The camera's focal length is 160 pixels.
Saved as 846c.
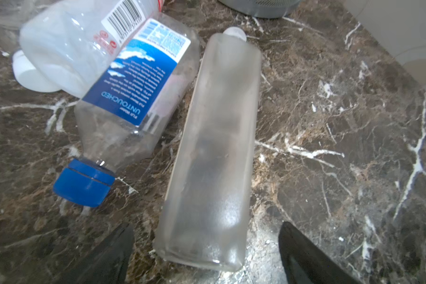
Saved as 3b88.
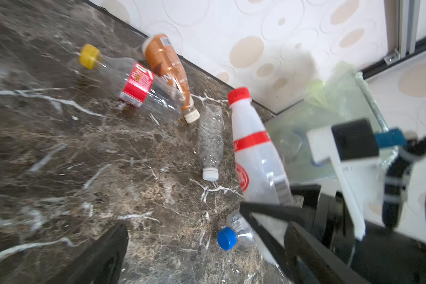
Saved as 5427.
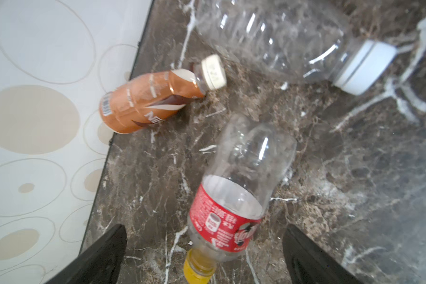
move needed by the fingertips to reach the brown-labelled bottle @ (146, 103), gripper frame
65 millimeters to the left, 43 millimeters up, 122 millimeters forward

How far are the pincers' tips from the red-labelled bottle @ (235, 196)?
40 millimeters

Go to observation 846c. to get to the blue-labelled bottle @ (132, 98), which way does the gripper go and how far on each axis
48 millimeters to the left, 64 millimeters up, 48 millimeters forward

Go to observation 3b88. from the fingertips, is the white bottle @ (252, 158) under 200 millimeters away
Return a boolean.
true

